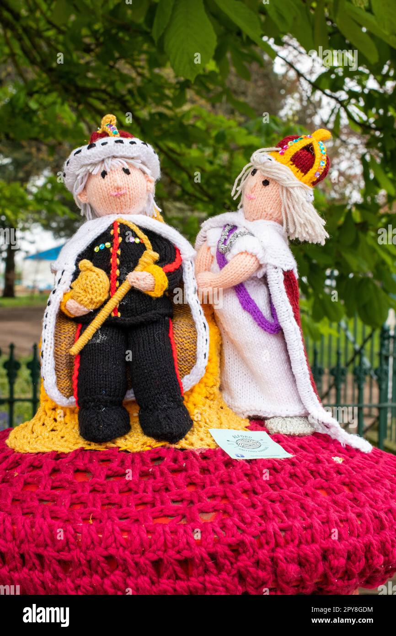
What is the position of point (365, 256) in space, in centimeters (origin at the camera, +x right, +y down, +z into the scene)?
(53, -20, 162)

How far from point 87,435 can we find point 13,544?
213 millimetres

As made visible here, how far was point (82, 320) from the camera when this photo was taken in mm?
993

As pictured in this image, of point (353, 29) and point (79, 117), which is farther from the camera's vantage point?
point (79, 117)

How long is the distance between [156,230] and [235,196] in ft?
0.86

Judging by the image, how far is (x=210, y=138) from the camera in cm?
224

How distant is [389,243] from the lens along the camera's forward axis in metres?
1.79

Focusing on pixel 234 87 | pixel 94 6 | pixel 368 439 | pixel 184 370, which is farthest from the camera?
pixel 234 87

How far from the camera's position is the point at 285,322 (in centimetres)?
105

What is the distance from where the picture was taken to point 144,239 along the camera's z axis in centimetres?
101

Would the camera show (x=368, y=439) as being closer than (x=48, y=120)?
No

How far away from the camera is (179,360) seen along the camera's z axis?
1021mm

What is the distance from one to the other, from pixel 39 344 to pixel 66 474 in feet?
0.90

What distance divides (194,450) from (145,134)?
147 centimetres

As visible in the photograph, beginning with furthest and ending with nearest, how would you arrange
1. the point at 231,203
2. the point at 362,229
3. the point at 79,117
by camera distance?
1. the point at 79,117
2. the point at 231,203
3. the point at 362,229

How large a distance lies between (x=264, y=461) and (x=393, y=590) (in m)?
0.66

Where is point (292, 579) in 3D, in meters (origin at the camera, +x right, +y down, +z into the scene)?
(0.15, 0.41, 0.79)

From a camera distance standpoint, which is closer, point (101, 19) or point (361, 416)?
point (101, 19)

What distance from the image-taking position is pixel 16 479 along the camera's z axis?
0.89 metres

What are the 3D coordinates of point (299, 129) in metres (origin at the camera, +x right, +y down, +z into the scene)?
(0.52, -0.96, 2.59)

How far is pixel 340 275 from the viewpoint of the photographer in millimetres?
1716

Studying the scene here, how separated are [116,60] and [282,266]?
1.43 meters

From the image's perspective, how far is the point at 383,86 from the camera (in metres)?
1.88
